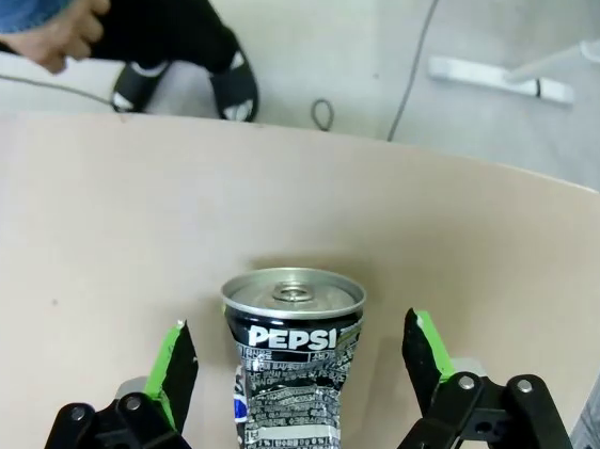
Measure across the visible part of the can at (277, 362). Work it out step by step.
Actual size ≈ 4.0 cm
Endpoints: (237, 366), (352, 356)
Apparent size = sqrt((352 - 237)^2 + (366 - 356)^2) = 115 px
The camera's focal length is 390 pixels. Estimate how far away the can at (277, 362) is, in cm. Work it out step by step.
Depth = focal length * actual size / apparent size = 390 * 4.0 / 115 = 13.6 cm
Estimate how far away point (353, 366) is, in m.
0.172
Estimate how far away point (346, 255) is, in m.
0.161
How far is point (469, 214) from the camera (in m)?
0.153
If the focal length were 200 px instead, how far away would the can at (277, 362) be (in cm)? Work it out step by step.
Depth = focal length * actual size / apparent size = 200 * 4.0 / 115 = 7.0 cm
